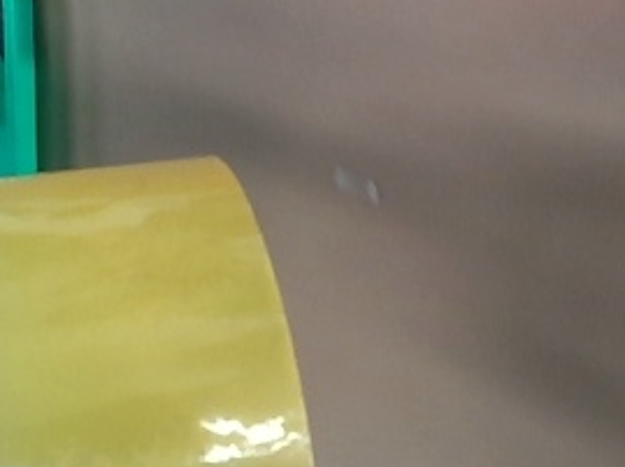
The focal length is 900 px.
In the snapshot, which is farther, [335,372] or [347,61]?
[335,372]

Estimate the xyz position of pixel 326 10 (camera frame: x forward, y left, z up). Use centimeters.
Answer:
(44.5, -0.6, 11.1)

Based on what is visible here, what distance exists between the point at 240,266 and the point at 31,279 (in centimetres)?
3.1

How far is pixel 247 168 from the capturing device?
1.678 feet

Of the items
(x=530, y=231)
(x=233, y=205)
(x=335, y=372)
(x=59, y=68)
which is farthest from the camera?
(x=59, y=68)

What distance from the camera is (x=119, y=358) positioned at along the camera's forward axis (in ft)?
0.41

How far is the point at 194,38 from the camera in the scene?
520 mm

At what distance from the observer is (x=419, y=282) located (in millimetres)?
443

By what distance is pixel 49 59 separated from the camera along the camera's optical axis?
25.10 inches

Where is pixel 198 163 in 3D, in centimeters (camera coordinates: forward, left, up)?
(15.6, 2.0, 1.2)

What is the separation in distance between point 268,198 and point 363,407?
0.12 meters

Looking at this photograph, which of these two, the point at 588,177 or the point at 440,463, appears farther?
the point at 440,463

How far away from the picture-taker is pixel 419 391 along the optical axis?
1.506ft

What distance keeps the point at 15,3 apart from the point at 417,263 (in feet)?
1.19

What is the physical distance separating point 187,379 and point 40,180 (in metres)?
0.05

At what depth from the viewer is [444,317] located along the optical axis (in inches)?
17.17

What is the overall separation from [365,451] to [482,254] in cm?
14.4

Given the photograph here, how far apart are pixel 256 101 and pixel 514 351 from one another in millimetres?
193

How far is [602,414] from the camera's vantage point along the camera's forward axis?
39.0 centimetres

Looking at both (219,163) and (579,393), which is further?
(579,393)

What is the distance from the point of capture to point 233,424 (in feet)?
0.41

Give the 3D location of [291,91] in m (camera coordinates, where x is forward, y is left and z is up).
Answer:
(0.474, 0.012, 0.075)

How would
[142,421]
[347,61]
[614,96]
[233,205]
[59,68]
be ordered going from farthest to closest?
[59,68], [347,61], [614,96], [233,205], [142,421]
